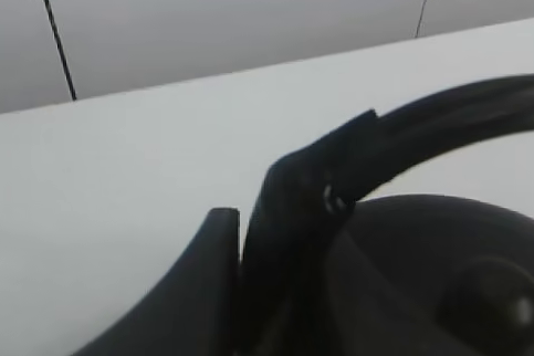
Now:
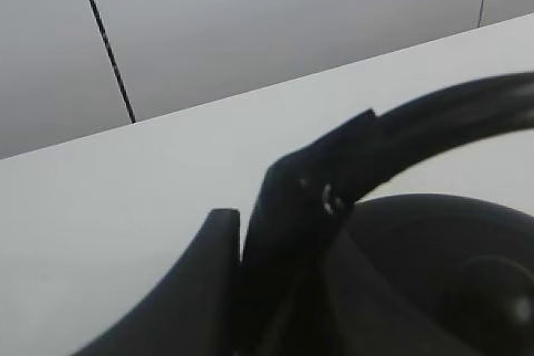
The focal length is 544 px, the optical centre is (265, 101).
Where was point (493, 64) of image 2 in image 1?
[421, 76]
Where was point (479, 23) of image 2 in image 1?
[417, 34]
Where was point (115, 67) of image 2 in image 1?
[58, 42]
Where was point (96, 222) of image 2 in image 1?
[23, 195]
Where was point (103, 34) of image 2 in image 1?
[48, 7]
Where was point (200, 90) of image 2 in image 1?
[143, 72]
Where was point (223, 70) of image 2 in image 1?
[168, 55]
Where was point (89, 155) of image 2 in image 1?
[22, 127]
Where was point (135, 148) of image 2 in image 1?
[70, 124]
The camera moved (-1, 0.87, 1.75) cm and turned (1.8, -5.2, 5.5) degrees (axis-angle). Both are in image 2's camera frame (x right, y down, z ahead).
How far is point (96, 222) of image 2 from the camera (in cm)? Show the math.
Match in image 1: (23, 195)
Lens distortion: small
With the camera's turn undone = (23, 195) rotated by (-1.8, 5.2, -5.5) degrees = (89, 229)
Parallax in x = 89 − 96 = -7 px, too small to triangulate
Depth ≈ 40.3 cm
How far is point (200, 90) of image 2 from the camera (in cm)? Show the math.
Match in image 1: (143, 72)
Lens distortion: small
With the camera's turn undone = (143, 72) rotated by (-1.8, 5.2, -5.5) degrees = (193, 99)
Parallax in y = 99 − 90 = 9 px, too small to triangulate
Depth ≈ 53.5 cm
